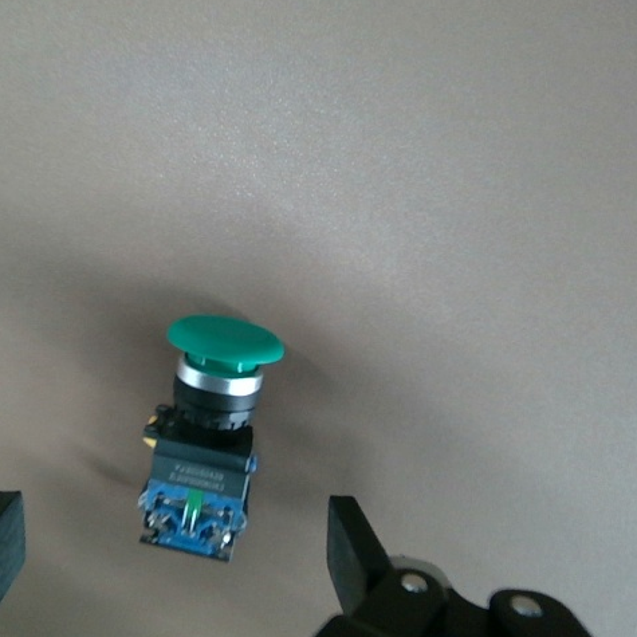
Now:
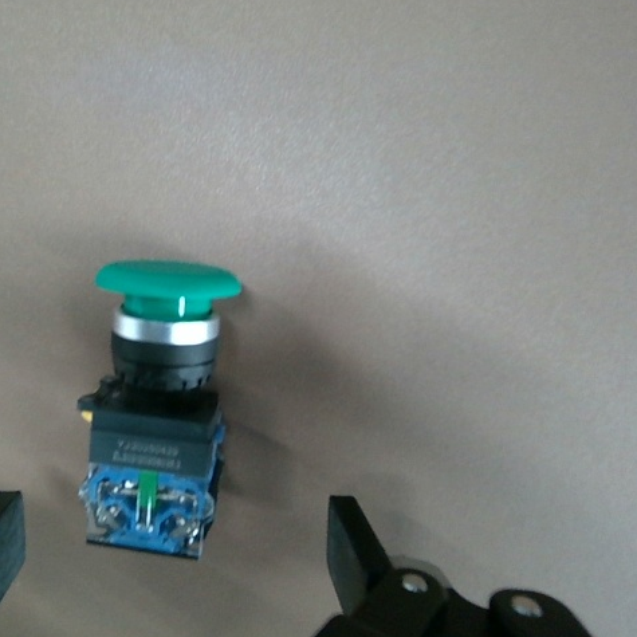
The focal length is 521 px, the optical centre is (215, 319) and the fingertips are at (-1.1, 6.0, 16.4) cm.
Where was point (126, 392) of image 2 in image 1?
[182, 423]
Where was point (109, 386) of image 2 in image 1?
[165, 415]
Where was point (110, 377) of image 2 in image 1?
[166, 406]
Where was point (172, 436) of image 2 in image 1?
[219, 465]
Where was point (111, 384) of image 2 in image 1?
[167, 413]
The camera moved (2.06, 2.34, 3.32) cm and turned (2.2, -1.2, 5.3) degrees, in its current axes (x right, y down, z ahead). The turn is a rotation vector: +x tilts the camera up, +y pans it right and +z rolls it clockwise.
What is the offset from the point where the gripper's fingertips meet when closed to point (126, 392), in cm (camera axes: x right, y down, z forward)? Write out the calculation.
Same point in image 1: (182, 423)
Lens distortion: small
With the camera's turn undone = (182, 423) rotated by (-2.2, 1.2, -5.3) degrees = (203, 446)
Disparity in x = 203 − 126 = 77 px
Pixels from centre = 203 − 215 = -12 px
Depth = (focal length × move right − pixels from centre × move ahead) ÷ disparity = (521 × 2.06 − (-12) × 3.32) ÷ 77 = (1073.26 − (-39.84)) ÷ 77 = 1113.1 ÷ 77 = 14.5 cm
Right of the camera = (x − centre x) × depth ÷ focal length = (126 − 215) × 14.5 ÷ 521 = -2.5 cm
Down from the camera = (y − centre y) × depth ÷ focal length = (392 − 319) × 14.5 ÷ 521 = 2.0 cm
From the fingertips = (right, down, depth) − fingertips = (-2.5, 2.0, 14.5) − (-1.1, 6.0, 16.4) = (-1.4, -4.0, -1.9) cm
Between the fingers? no
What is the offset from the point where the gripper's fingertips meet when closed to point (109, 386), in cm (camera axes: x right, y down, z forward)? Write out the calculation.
Same point in image 1: (165, 415)
Lens distortion: small
With the camera's turn undone = (165, 415) rotated by (-2.2, 1.2, -5.3) degrees = (186, 439)
Disparity in x = 186 − 109 = 77 px
Pixels from centre = 186 − 215 = -29 px
Depth = (focal length × move right − pixels from centre × move ahead) ÷ disparity = (521 × 2.06 − (-29) × 3.32) ÷ 77 = (1073.26 − (-96.28)) ÷ 77 = 1169.54 ÷ 77 = 15.2 cm
Right of the camera = (x − centre x) × depth ÷ focal length = (109 − 215) × 15.2 ÷ 521 = -3.1 cm
Down from the camera = (y − centre y) × depth ÷ focal length = (386 − 319) × 15.2 ÷ 521 = 2.0 cm
From the fingertips = (right, down, depth) − fingertips = (-3.1, 2.0, 15.2) − (-1.1, 6.0, 16.4) = (-2.0, -4.0, -1.2) cm
Between the fingers? no
